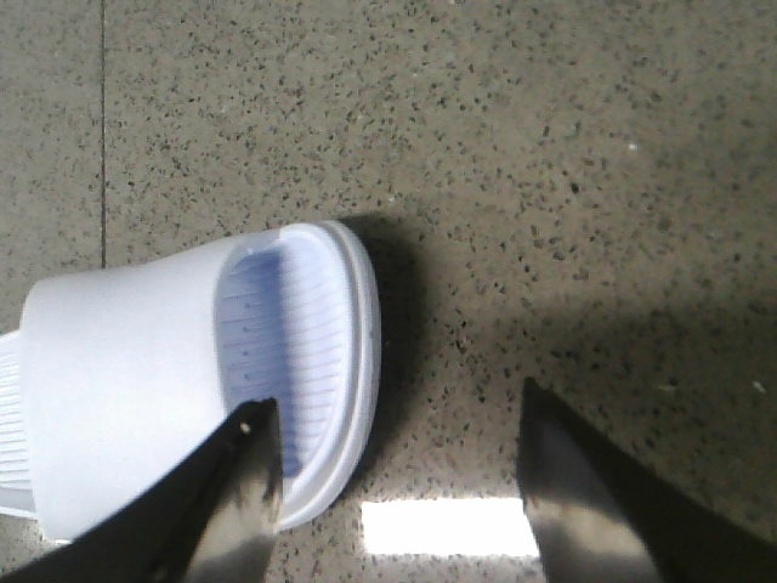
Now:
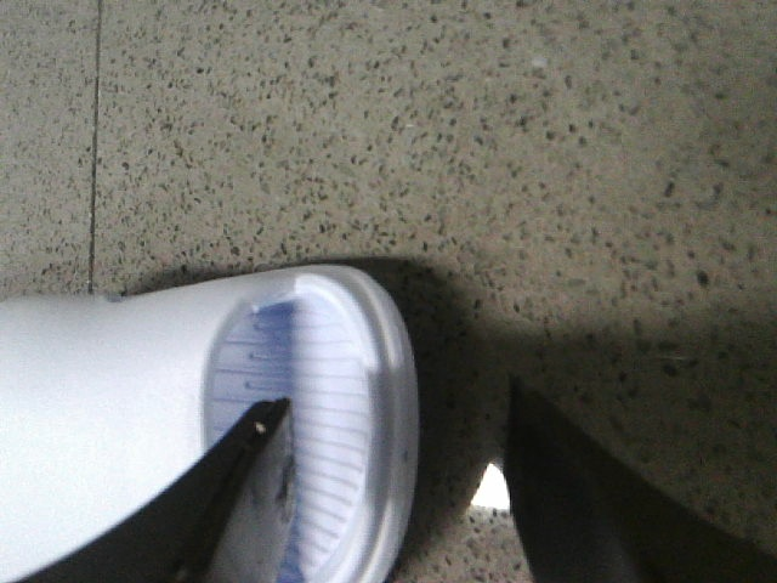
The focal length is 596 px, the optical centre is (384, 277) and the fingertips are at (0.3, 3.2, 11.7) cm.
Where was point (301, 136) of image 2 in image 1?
[277, 137]
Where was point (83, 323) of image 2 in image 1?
[104, 288]
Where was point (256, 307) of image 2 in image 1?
[250, 250]
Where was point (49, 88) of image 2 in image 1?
[59, 133]
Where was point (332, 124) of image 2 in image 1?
[300, 124]
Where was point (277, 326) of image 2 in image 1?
[266, 277]
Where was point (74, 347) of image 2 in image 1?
[99, 308]
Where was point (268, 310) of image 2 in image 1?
[259, 259]
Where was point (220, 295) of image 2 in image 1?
[218, 246]
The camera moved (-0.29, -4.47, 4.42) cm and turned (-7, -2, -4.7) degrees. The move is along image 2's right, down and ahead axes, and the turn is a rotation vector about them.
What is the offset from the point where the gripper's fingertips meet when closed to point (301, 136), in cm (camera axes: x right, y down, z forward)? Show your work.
Match in image 1: (277, 137)
Lens distortion: small
Without the rotation = (277, 137) rotated by (7, 2, 4.7) degrees = (310, 51)
Parallax in y = 51 - 136 = -85 px
Pixels from centre = 51 - 277 = -226 px
Depth = (focal length * move down - pixels from centre * move ahead) / parallax = (596 * (-4.47) - (-226) * 4.42) / (-85) = (-2664.12 - (-998.92)) / (-85) = -1665.2 / (-85) = 19.6 cm
Right of the camera = (x - centre x) * depth / focal length = (301 - 384) * 19.6 / 596 = -2.7 cm
Down from the camera = (y - centre y) * depth / focal length = (136 - 277) * 19.6 / 596 = -4.6 cm
Offset = (right, down, depth) - fingertips = (-2.7, -4.6, 19.6) - (0.3, 3.2, 11.7) = (-3.0, -7.8, 7.9) cm
Would the fingertips close on that exact spot? no
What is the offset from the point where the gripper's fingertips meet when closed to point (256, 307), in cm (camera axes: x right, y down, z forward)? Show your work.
Match in image 1: (250, 250)
Lens distortion: small
Without the rotation = (250, 250) rotated by (7, 2, 4.7) degrees = (276, 167)
Parallax in y = 167 - 307 = -140 px
Pixels from centre = 167 - 277 = -110 px
Depth = (focal length * move down - pixels from centre * move ahead) / parallax = (596 * (-4.47) - (-110) * 4.42) / (-140) = (-2664.12 - (-486.2)) / (-140) = -2177.92 / (-140) = 15.6 cm
Right of the camera = (x - centre x) * depth / focal length = (256 - 384) * 15.6 / 596 = -3.4 cm
Down from the camera = (y - centre y) * depth / focal length = (307 - 277) * 15.6 / 596 = 0.8 cm
Offset = (right, down, depth) - fingertips = (-3.4, 0.8, 15.6) - (0.3, 3.2, 11.7) = (-3.7, -2.4, 3.9) cm
Would the fingertips close on that exact spot? no
